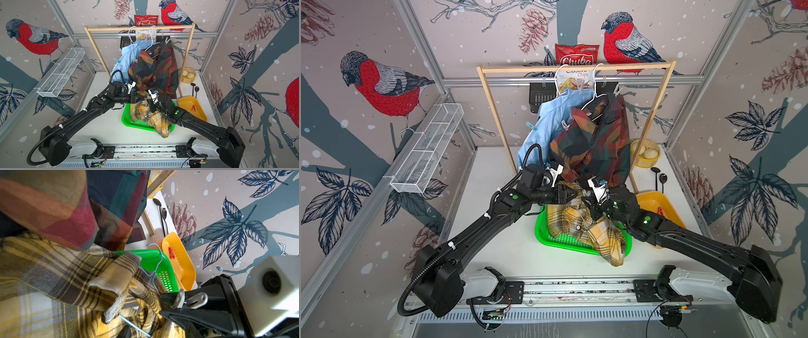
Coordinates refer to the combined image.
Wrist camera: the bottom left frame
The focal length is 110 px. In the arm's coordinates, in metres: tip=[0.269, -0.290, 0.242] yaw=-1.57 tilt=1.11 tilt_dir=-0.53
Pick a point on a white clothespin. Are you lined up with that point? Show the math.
White clothespin: pixel (190, 300)
Spot straight below the gripper: (101, 324)
Error right in the picture: about 0.054 m
Error up in the picture: about 0.025 m
Picture right, in the arm's axes = (cos(yaw), sin(yaw)) = (cos(-1.57), sin(-1.57)) = (0.001, -1.000)
Picture up, in the arm's axes = (-sin(yaw), cos(yaw)) = (1.000, 0.001)
Move = error right * picture right + error up * picture up = 0.054 * (0.001, -1.000) + 0.025 * (1.000, 0.001) = (0.025, -0.054) m
Goal = tip + move = (0.269, -0.290) + (0.025, -0.054) = (0.294, -0.344) m
Length of the move = sqrt(0.025^2 + (-0.054)^2) = 0.060 m
Lined up (within 0.02 m)? 0.060 >= 0.02, so no
